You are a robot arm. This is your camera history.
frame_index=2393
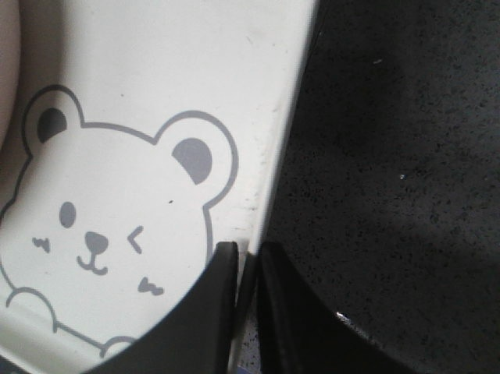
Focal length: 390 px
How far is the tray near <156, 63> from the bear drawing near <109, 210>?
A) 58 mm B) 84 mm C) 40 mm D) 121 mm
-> A) 58 mm
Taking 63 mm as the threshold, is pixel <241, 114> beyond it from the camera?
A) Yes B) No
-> A) Yes
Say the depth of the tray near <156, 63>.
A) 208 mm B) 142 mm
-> B) 142 mm
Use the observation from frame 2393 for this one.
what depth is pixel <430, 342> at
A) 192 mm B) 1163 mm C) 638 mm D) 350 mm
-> A) 192 mm
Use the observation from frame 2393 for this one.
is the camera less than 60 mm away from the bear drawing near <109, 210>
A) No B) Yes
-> A) No
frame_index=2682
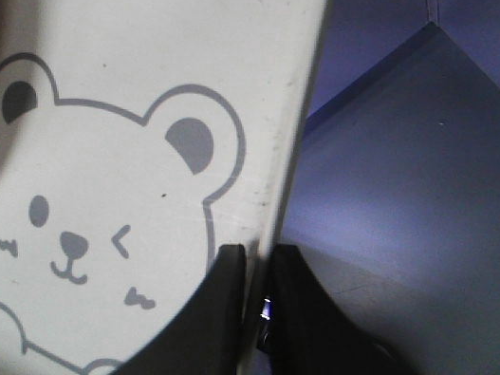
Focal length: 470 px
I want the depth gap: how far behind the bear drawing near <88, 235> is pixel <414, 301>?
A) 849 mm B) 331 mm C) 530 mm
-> A) 849 mm
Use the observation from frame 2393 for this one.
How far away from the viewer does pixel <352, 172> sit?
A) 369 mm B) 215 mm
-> B) 215 mm
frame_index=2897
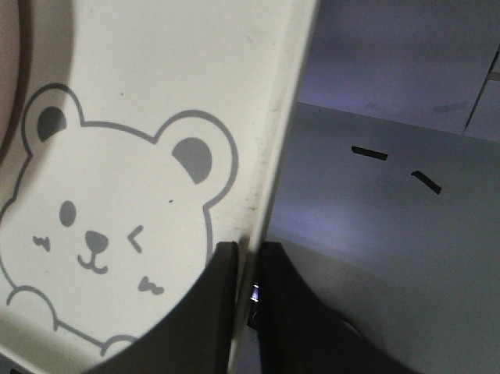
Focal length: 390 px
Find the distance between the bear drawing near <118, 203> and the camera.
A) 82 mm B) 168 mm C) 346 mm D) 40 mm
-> B) 168 mm
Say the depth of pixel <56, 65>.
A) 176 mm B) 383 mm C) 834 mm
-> A) 176 mm
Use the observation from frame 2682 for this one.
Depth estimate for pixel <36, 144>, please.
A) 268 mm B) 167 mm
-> B) 167 mm
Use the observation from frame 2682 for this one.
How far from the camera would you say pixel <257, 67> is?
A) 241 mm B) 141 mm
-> B) 141 mm
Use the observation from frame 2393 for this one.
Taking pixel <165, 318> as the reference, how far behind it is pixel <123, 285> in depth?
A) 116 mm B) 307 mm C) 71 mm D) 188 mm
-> C) 71 mm
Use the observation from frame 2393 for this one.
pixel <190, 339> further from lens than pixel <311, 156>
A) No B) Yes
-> A) No
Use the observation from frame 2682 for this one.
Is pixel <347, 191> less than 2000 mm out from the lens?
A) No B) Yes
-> B) Yes
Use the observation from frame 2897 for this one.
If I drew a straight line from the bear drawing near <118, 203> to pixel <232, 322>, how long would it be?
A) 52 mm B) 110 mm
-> B) 110 mm
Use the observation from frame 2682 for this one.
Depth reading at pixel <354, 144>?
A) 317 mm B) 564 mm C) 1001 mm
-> C) 1001 mm
